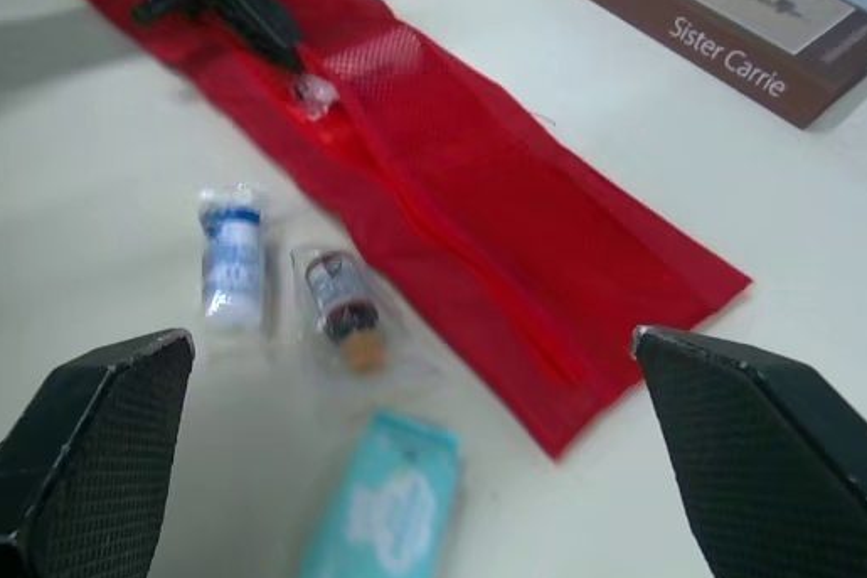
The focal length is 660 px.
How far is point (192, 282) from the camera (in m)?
0.340
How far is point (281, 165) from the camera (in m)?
0.394
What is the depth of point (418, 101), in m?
0.433
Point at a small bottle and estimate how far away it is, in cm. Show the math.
Location: (342, 295)
Edge pixels: (326, 252), (367, 373)
Span in pixels = sqrt((367 - 326)^2 + (373 - 252)^2) = 128 px
Actual span ≈ 6.6 cm
Distance = focal length * actual span / span in pixels = 660 * 6.6 / 128 = 34.0 cm
